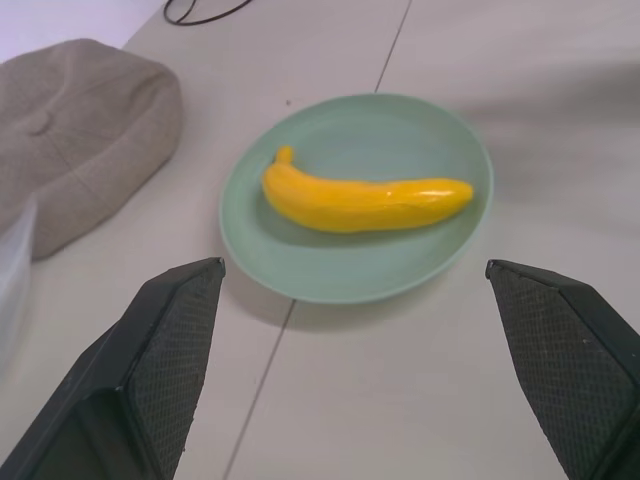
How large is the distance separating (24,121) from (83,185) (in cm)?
13.2

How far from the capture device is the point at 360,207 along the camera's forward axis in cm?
27.5

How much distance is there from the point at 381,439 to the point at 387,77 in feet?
1.09

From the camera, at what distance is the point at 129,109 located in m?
0.41

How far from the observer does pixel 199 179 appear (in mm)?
384

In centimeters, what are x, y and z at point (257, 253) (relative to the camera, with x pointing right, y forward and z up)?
(-4.9, 30.5, -0.9)

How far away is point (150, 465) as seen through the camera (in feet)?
0.21

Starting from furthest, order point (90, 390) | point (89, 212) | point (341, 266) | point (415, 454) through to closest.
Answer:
point (89, 212)
point (341, 266)
point (415, 454)
point (90, 390)

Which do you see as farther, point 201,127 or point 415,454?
point 201,127

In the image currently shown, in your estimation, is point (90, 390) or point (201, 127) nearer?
point (90, 390)

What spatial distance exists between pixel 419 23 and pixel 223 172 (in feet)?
0.92

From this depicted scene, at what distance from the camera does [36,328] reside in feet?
1.09

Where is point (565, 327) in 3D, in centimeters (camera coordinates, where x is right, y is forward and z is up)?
(4.5, 7.2, -1.6)

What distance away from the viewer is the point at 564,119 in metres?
0.31

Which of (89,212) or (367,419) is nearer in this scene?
(367,419)

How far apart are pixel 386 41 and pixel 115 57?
0.30 m

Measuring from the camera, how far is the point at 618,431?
0.06 meters

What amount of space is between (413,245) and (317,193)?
0.253ft

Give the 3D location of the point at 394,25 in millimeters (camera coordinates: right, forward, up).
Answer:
(85, 455, 250)

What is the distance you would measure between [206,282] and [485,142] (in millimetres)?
291

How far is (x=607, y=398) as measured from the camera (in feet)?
0.20

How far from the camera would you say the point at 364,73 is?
41.4cm

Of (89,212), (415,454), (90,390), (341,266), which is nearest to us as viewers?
(90,390)
